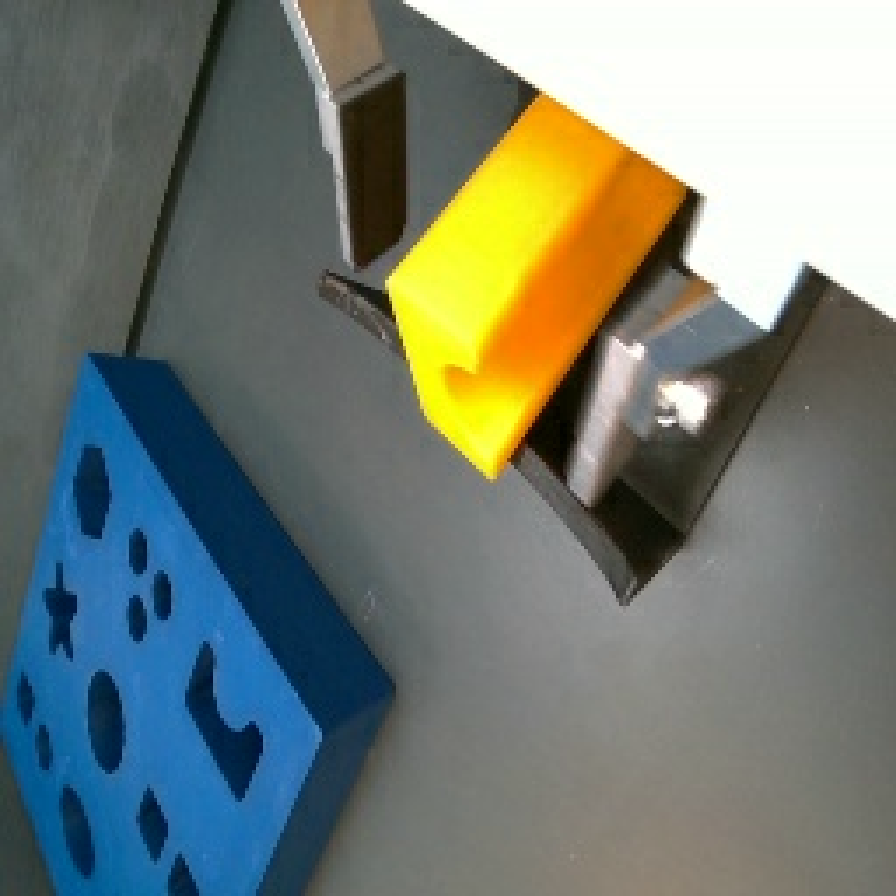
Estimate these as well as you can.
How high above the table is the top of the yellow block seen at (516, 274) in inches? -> 4.0 inches
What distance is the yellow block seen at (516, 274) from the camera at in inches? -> 4.8 inches
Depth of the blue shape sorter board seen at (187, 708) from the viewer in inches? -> 10.4 inches
